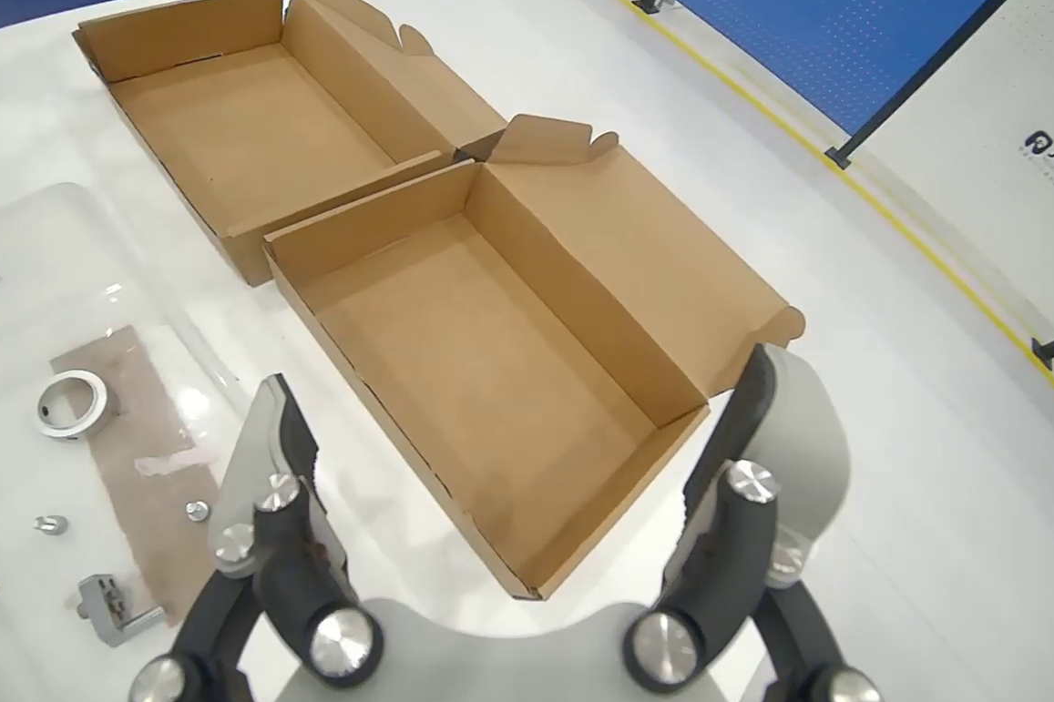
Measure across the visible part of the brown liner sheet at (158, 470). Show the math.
Actual span ≈ 6.9 cm
Endpoints: (108, 492), (209, 449)
Span in pixels = sqrt((209 - 108)^2 + (492 - 449)^2) = 110 px
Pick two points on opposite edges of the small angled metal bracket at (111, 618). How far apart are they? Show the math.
Actual span ≈ 2.8 cm
Endpoints: (99, 638), (127, 595)
Span in pixels = sqrt((127 - 99)^2 + (638 - 595)^2) = 51 px
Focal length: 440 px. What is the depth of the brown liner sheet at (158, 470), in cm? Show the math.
Distance = focal length * actual span / span in pixels = 440 * 6.9 / 110 = 27.6 cm
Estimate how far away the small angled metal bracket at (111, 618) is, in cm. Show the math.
Distance = focal length * actual span / span in pixels = 440 * 2.8 / 51 = 24.2 cm
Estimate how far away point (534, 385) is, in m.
0.401
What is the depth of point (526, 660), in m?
0.058
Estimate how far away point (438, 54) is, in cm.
184.3
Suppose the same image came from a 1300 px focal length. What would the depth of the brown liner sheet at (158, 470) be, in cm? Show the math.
Distance = focal length * actual span / span in pixels = 1300 * 6.9 / 110 = 81.5 cm
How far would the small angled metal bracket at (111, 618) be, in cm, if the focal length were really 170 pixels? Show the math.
Distance = focal length * actual span / span in pixels = 170 * 2.8 / 51 = 9.3 cm
